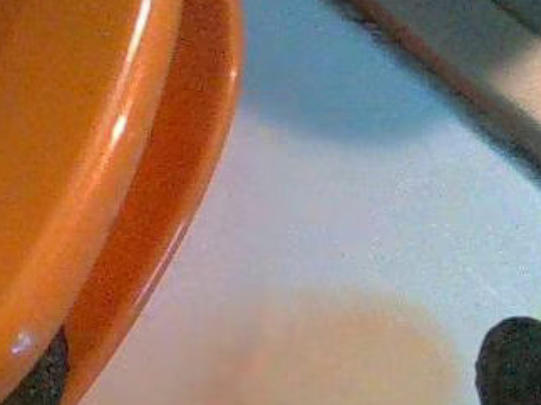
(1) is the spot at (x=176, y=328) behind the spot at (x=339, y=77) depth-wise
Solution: No
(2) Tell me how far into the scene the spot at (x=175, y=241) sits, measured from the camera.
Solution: Around 0.101 metres
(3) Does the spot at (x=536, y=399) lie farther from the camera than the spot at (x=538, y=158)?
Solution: No
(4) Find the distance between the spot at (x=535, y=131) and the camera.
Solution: Around 0.136 metres
